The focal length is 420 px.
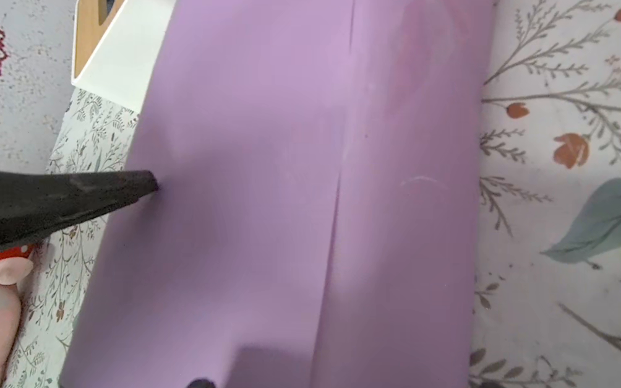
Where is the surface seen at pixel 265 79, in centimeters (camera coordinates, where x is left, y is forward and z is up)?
(1.2, 12.0, 3.1)

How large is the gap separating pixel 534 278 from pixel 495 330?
0.021m

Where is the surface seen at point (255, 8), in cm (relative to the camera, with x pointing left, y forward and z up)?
(1.7, 13.0, 5.5)

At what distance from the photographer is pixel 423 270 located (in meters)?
0.102

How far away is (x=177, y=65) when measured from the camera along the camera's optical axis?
0.162 metres

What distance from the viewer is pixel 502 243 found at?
0.139 metres

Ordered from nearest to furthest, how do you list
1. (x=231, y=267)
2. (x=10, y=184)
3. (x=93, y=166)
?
(x=231, y=267), (x=10, y=184), (x=93, y=166)

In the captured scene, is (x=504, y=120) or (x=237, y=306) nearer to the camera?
(x=237, y=306)

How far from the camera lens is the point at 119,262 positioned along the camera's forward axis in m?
0.159

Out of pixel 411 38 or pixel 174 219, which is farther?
pixel 174 219

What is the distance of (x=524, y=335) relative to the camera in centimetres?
12.8

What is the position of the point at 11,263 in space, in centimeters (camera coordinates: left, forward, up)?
(30.5, 46.1, -6.5)

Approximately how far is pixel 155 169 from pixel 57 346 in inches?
12.29

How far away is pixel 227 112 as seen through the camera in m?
0.130

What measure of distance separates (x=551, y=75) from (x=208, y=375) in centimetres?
14.3

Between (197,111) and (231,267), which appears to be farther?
(197,111)

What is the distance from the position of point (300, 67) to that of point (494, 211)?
85mm

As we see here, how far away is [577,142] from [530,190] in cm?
2.1

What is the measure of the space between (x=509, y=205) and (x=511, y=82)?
45 millimetres

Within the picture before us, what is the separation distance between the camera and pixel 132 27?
0.348m

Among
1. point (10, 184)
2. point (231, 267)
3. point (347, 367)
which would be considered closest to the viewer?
point (347, 367)

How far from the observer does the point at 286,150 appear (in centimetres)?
10.8

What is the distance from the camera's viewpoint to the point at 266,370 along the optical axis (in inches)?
3.77
